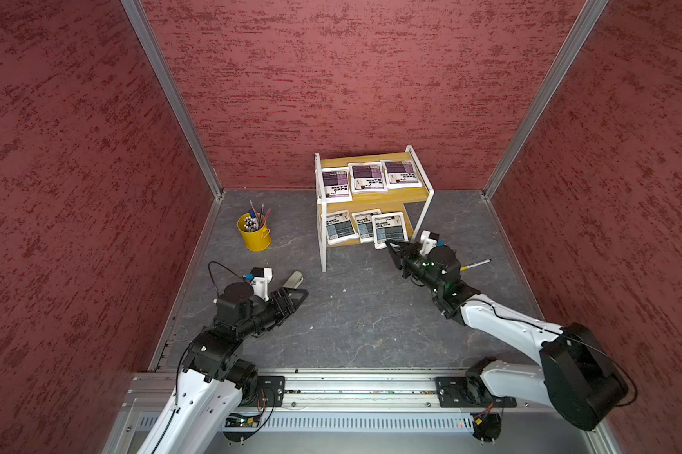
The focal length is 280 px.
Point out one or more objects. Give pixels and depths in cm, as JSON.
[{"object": "pens in bucket", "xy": [254, 221], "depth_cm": 100.0}]
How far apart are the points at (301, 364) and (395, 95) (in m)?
0.877
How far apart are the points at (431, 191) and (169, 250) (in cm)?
84.3
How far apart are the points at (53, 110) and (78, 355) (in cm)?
50.8
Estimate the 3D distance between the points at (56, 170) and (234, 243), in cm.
55.6
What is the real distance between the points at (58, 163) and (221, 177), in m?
0.662
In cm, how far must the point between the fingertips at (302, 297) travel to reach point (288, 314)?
10.3
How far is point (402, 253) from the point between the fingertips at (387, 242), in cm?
10.6
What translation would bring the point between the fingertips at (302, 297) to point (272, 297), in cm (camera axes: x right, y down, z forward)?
-5.5, -2.4, -9.0
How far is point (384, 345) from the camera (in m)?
0.835
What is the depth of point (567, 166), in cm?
84.4
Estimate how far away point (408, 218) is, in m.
0.929
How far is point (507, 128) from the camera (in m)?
1.038
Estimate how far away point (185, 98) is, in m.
0.952
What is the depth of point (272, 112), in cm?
98.3
